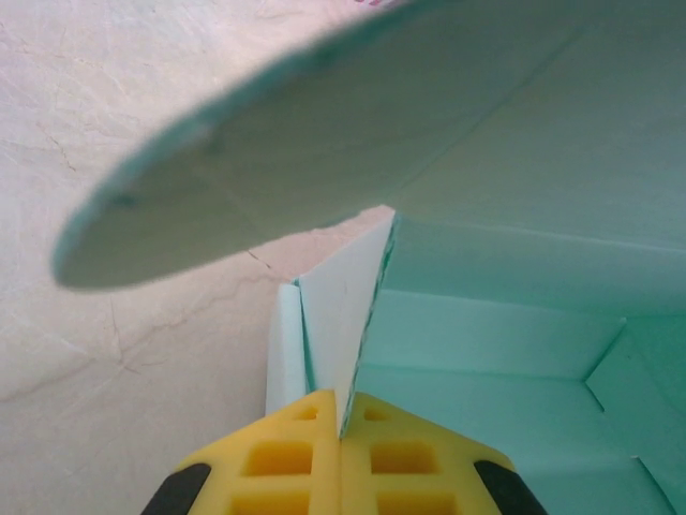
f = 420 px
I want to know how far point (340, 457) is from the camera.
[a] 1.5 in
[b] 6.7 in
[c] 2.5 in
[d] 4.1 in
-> [c]
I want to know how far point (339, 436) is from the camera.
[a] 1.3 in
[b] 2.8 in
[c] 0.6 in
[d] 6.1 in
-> [b]
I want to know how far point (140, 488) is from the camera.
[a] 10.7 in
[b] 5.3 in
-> [b]
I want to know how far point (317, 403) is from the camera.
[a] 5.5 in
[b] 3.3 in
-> [b]
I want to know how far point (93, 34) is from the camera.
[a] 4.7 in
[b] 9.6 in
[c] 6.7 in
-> [b]
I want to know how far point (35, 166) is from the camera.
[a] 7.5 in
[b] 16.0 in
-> [a]
